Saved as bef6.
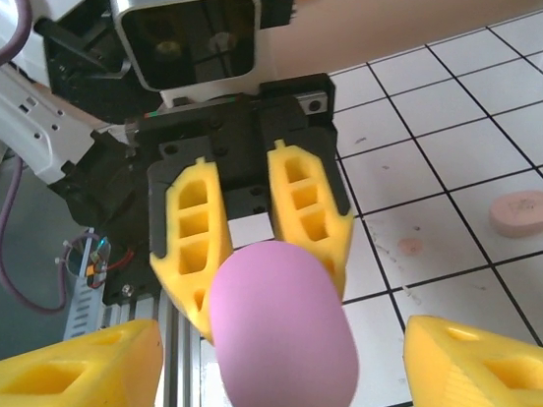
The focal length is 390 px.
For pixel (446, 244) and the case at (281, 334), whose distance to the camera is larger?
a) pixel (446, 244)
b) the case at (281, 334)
a) pixel (446, 244)
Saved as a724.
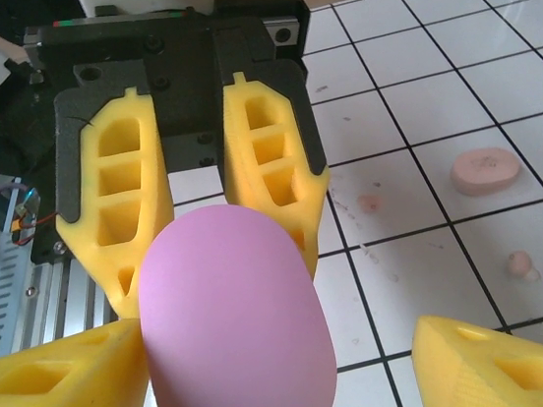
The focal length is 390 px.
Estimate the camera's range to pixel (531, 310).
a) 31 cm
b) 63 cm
a) 31 cm
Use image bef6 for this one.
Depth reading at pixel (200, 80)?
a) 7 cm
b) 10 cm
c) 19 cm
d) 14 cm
d) 14 cm
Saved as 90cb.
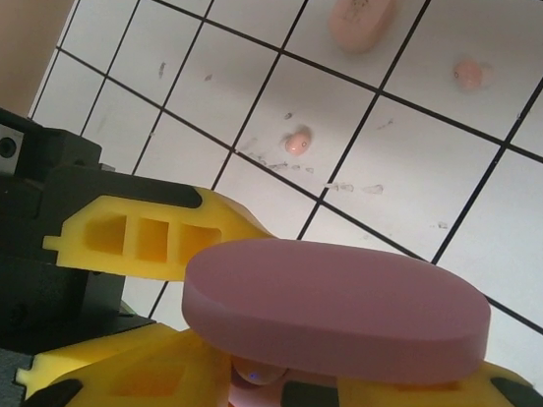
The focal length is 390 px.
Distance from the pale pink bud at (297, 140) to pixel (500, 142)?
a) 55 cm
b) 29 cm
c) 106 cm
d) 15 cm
d) 15 cm
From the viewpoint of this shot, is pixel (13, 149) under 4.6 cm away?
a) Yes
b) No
b) No
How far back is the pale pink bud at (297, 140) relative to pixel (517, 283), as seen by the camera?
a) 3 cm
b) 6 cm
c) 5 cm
b) 6 cm
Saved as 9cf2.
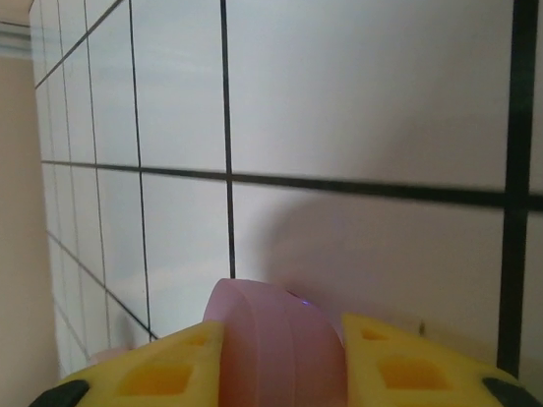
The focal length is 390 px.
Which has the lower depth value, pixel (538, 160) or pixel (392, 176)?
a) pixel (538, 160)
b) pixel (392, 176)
a) pixel (538, 160)
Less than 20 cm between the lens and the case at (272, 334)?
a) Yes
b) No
a) Yes
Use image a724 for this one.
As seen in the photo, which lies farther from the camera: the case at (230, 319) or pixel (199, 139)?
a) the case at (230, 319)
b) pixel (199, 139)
b) pixel (199, 139)
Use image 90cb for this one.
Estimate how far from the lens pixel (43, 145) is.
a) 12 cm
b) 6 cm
a) 12 cm
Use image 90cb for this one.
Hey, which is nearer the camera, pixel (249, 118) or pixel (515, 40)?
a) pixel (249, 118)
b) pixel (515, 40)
b) pixel (515, 40)
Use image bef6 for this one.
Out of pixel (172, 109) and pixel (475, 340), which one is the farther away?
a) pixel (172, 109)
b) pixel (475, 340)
a) pixel (172, 109)
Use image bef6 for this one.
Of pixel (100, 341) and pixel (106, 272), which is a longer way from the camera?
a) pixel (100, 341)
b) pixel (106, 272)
b) pixel (106, 272)
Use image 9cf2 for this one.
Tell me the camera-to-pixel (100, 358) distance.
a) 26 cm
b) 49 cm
a) 26 cm
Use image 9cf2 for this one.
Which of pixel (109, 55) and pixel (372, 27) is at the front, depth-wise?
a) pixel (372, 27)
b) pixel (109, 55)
a) pixel (372, 27)
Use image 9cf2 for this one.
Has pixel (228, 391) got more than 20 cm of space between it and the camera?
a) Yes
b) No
b) No
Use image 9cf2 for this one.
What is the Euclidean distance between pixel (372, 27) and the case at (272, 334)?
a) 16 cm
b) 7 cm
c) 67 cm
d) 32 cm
b) 7 cm
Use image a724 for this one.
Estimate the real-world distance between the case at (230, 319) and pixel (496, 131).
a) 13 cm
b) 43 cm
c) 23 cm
b) 43 cm
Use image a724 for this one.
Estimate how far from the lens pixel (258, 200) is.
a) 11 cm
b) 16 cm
a) 11 cm
